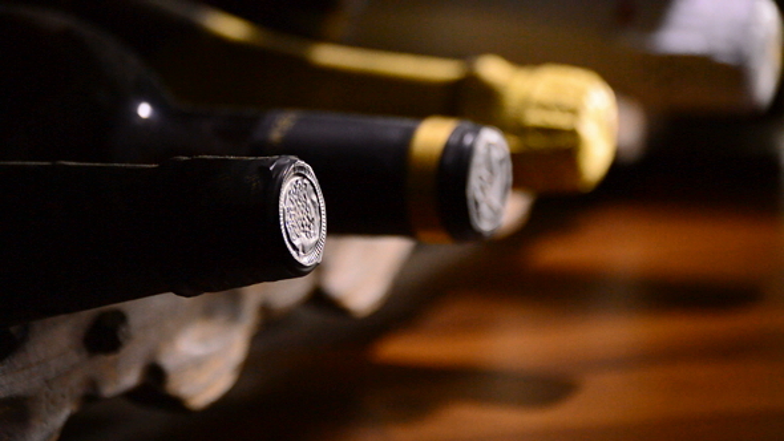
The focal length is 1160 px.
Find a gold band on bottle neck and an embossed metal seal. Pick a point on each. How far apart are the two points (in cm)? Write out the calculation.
Gold band on bottle neck: pixel (427, 178), depth ≈ 28.8 cm
Embossed metal seal: pixel (488, 181), depth ≈ 29.4 cm
Offset in the image plane ≈ 1.6 cm
Depth offset = 29.4 − 28.8 = 0.6 cm
Straight-line distance = √(offset in the image plane² + depth offset²) = √(1.6² + 0.6²) = 1.7 cm
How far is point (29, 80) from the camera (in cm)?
29.5
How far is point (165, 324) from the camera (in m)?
0.307
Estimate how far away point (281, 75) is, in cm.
38.9
